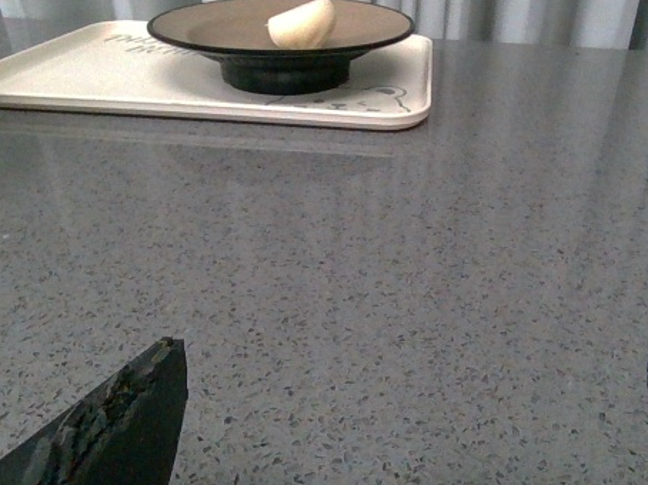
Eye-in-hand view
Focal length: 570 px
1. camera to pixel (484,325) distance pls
The camera is 22.3 cm from pixel (484,325).
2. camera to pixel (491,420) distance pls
The camera is 18.3 cm from pixel (491,420).
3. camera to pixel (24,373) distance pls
The camera is 20.7 cm from pixel (24,373).
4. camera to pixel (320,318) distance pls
The camera is 22.8 cm from pixel (320,318).
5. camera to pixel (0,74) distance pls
The camera is 50.3 cm from pixel (0,74).
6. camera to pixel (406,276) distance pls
The camera is 25.2 cm from pixel (406,276).
